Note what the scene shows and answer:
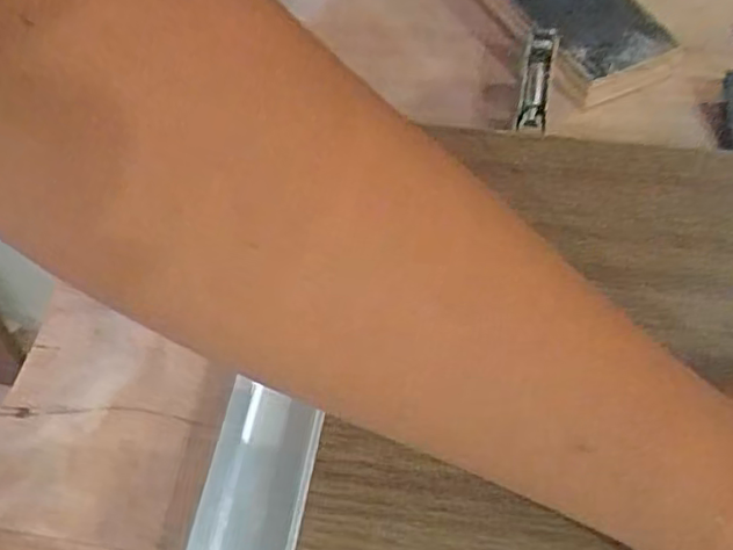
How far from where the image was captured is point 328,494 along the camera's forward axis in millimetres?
258

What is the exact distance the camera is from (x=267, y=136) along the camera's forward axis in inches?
6.34

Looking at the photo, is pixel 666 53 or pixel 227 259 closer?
pixel 227 259

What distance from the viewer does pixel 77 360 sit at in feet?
1.059

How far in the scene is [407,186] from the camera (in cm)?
17.8

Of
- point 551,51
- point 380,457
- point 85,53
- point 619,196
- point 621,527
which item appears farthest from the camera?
point 551,51

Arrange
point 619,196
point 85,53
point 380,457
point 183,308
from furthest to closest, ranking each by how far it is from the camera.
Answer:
point 619,196
point 380,457
point 183,308
point 85,53

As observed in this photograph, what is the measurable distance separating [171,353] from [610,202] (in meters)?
0.199

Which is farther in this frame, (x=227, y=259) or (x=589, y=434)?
(x=589, y=434)

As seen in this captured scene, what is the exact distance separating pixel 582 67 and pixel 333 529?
0.856 ft

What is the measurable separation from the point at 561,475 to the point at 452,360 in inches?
1.80

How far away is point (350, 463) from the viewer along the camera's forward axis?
262mm

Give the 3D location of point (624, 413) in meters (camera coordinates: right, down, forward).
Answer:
(0.066, 0.036, 0.191)

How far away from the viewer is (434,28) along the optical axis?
42.1cm

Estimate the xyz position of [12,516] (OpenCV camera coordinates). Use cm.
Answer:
(-13.5, 9.2, 28.4)

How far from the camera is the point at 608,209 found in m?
0.315

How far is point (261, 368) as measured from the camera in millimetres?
190

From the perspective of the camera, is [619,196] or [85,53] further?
[619,196]

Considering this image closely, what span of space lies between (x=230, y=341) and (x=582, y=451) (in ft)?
0.306

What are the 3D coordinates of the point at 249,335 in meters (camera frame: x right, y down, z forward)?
(-0.028, 0.015, 0.181)

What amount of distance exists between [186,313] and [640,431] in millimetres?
119

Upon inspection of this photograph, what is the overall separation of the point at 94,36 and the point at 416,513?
0.585 ft

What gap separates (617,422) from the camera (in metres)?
0.191
